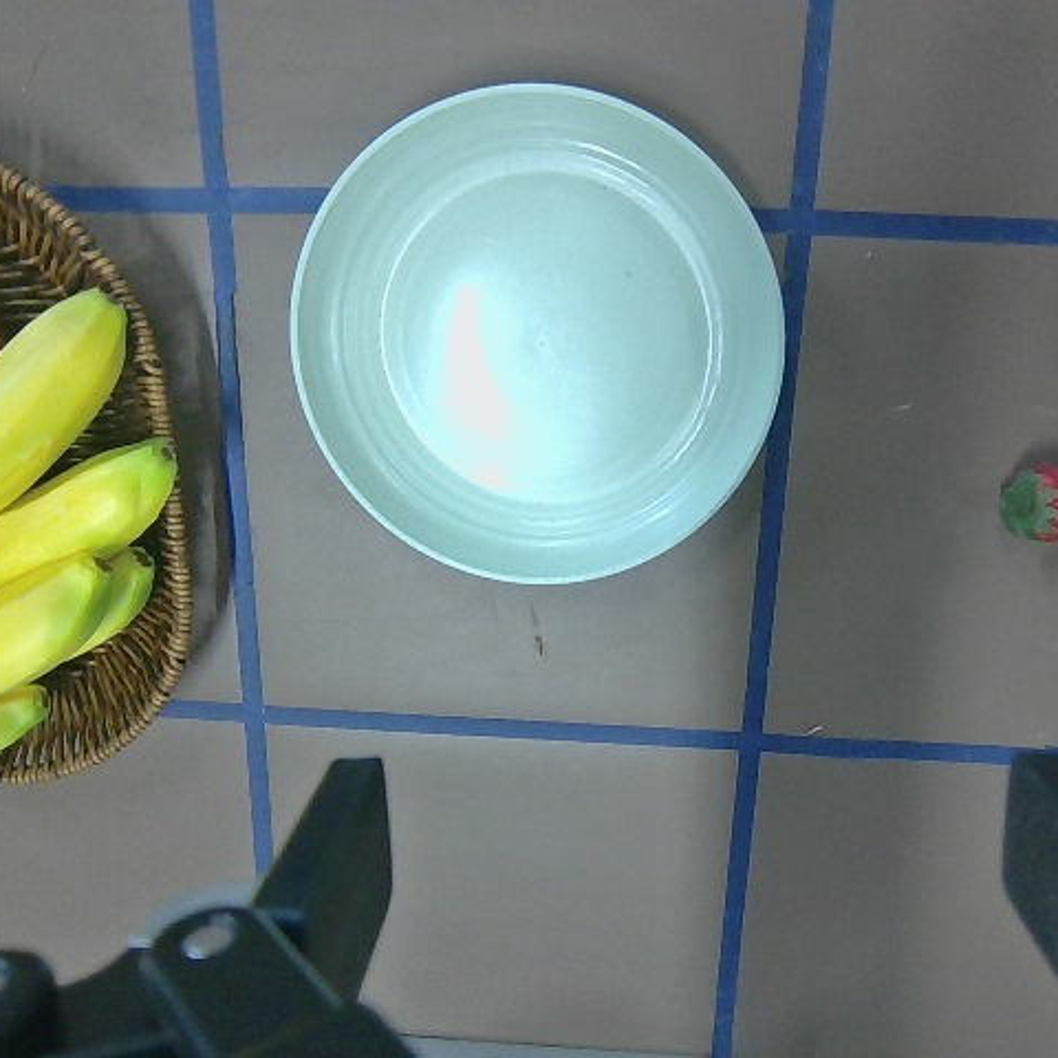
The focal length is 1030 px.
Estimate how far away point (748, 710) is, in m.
0.48
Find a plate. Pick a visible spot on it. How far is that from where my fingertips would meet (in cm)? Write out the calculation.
Where the fingertips would meet: at (695, 776), depth ≈ 15.9 cm
Plate: at (538, 325), depth ≈ 42.4 cm
Forward = object depth - fingertip depth = 42.4 - 15.9 = 26.5 cm
Right of the fingertips ≈ -4.5 cm
Down from the fingertips ≈ -12.1 cm
Total distance = sqrt(forward^2 + right^2 + down^2) = sqrt(26.5^2 + (-4.5)^2 + (-12.1)^2) = 29.5 cm
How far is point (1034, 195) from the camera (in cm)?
40.8
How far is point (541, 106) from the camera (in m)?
0.39
